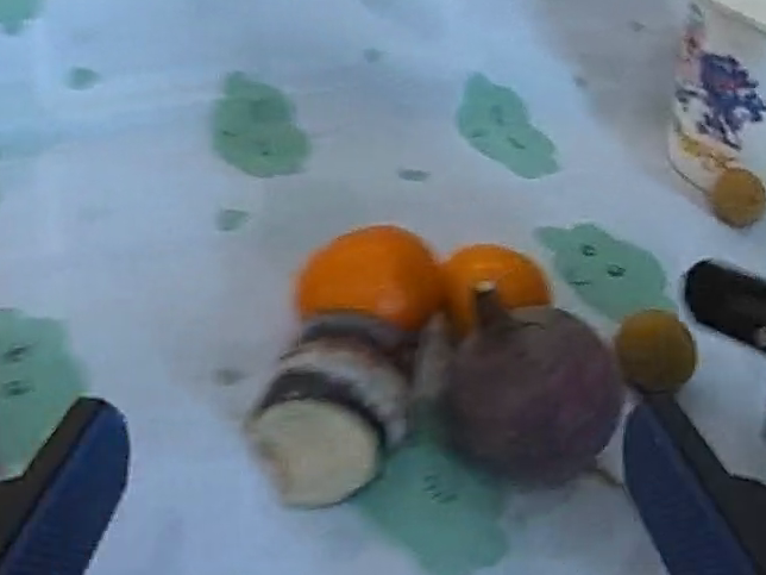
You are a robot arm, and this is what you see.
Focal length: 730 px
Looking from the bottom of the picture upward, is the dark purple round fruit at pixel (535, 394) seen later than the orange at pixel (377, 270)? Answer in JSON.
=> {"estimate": "no"}
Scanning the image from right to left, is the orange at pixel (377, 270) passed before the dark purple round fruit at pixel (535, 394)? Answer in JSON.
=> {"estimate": "no"}
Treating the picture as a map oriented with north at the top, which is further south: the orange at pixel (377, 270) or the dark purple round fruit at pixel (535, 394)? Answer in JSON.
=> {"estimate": "the dark purple round fruit"}
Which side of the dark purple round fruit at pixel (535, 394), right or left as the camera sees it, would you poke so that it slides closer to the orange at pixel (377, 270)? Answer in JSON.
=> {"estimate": "right"}
